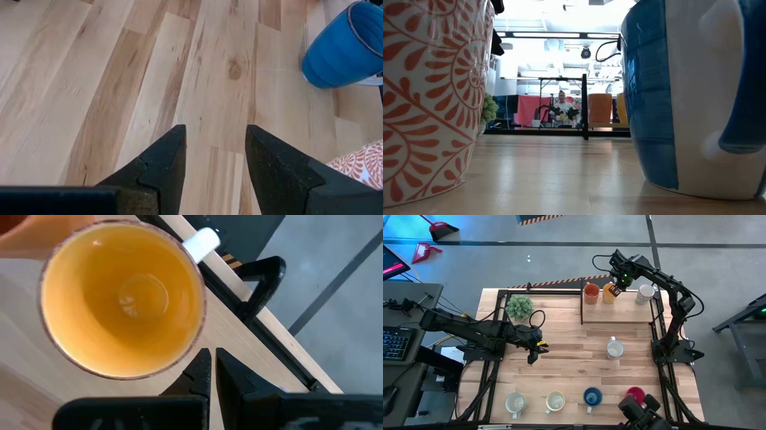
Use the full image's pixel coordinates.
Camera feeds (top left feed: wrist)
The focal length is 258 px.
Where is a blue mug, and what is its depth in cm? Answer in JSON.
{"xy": [353, 44], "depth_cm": 28.9}
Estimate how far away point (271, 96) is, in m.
0.341
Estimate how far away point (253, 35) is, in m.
0.381
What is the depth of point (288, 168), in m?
0.070
